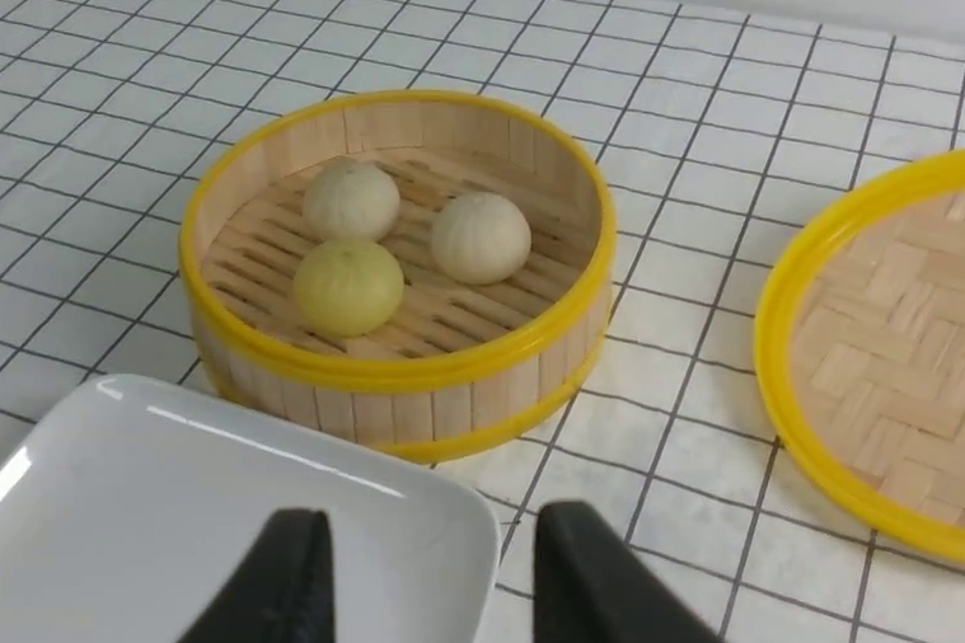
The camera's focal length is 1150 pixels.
**Question:** Of the two sideways gaps around the plate at [73, 568], is the gap to the left border the larger one?
**Answer:** no

**Question:** Is the plate at [73, 568] neither right of the centre nor in the exact middle of the photo?
**Answer:** yes

